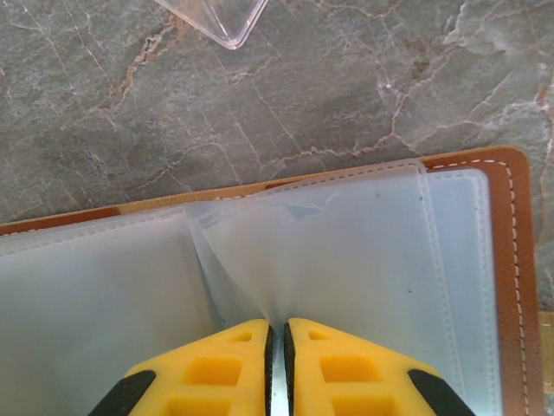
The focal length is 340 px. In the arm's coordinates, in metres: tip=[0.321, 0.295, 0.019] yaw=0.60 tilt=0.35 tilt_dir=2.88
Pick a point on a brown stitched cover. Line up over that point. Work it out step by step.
Brown stitched cover: pixel (505, 165)
Where the gripper would land: (281, 332)
Offset right in the picture ≈ 0.052 m
Offset up in the picture ≈ 0.047 m
Picture right, in the arm's axes = (cos(yaw), sin(yaw)) = (cos(0.60), sin(0.60)) = (0.825, 0.565)
Picture up, in the arm's axes = (-sin(yaw), cos(yaw)) = (-0.565, 0.825)
Move = offset right × picture right + offset up × picture up = 0.052 × (0.825, 0.565) + 0.047 × (-0.565, 0.825) = (0.016, 0.068) m
Target = tip + move = (0.321, 0.295) + (0.016, 0.068) = (0.337, 0.363) m
Length of the move = √(0.016² + 0.068²) = 0.070 m
Already lined up (within 0.02 m)? 0.070 ≥ 0.02, so no
